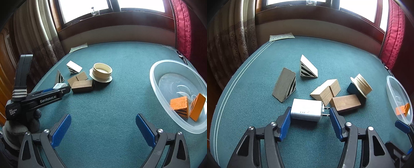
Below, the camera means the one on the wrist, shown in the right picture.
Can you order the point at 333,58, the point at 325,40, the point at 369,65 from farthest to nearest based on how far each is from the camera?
the point at 325,40 → the point at 369,65 → the point at 333,58

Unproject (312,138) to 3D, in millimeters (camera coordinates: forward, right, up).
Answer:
(102, 3, -75)

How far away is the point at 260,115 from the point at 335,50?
359mm

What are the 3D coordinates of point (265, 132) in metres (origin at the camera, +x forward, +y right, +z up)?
(0.059, -0.044, -0.043)

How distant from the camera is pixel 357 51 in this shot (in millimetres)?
380

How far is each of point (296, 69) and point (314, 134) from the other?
0.156 metres

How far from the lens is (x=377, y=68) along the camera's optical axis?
0.935 feet

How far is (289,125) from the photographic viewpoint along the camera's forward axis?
0.097 meters

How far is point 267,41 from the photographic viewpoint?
473 millimetres

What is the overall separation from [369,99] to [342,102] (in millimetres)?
98

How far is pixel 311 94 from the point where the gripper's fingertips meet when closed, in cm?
2.8

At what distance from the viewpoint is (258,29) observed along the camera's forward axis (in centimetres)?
38.9

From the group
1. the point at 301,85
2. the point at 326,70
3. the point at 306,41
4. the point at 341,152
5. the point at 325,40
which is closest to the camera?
the point at 341,152

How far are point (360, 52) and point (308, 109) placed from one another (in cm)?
49.1

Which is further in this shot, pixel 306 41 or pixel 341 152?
pixel 306 41

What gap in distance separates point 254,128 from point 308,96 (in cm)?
10.8

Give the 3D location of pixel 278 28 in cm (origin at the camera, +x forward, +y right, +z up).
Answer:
(40.9, -22.7, 42.0)

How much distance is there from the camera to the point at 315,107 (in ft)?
0.361

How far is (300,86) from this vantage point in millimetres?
164

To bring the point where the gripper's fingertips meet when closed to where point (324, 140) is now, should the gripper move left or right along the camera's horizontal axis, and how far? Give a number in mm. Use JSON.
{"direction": "right", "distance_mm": 21}

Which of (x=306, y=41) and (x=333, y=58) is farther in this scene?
(x=306, y=41)

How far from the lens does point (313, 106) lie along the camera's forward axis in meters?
0.111

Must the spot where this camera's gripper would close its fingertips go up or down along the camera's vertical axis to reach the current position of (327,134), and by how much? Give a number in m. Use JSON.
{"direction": "down", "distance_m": 0.038}

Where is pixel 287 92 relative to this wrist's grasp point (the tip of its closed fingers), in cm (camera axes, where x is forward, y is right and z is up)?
(0.2, -4.0, 2.8)

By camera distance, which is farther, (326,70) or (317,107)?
(326,70)

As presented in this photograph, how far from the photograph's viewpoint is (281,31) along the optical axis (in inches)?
17.03

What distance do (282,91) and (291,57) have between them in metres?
0.143
